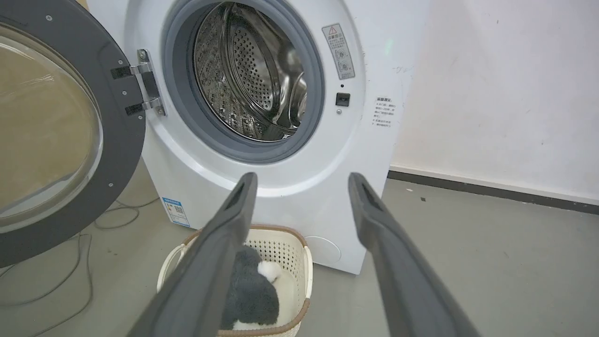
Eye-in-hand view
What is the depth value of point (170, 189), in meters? around 0.652 m
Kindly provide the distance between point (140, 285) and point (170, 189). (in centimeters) around 26.8 cm
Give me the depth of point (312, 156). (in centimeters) around 46.7 cm
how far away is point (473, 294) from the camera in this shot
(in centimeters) around 58.3 cm
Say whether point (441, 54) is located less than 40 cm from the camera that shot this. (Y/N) N
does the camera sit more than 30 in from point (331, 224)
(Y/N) N
